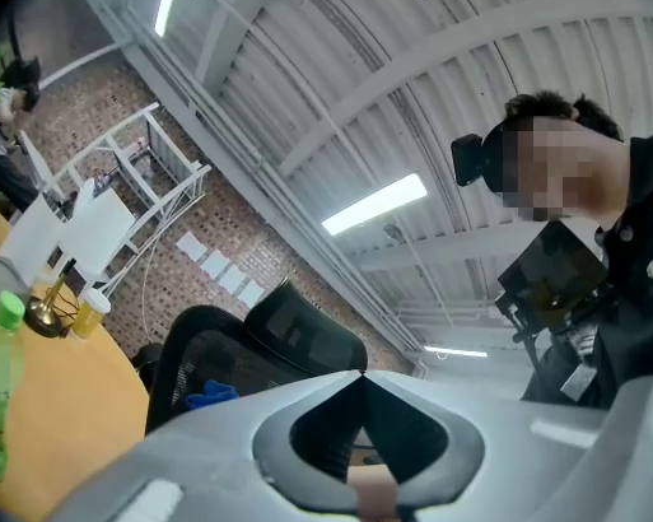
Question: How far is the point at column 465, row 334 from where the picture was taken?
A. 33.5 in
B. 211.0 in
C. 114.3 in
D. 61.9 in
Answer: C

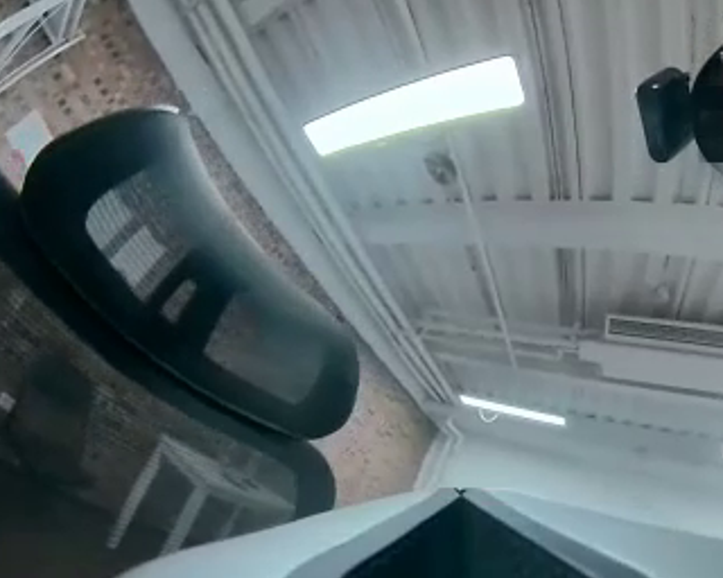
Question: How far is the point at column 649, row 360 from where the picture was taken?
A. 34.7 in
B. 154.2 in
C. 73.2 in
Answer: C

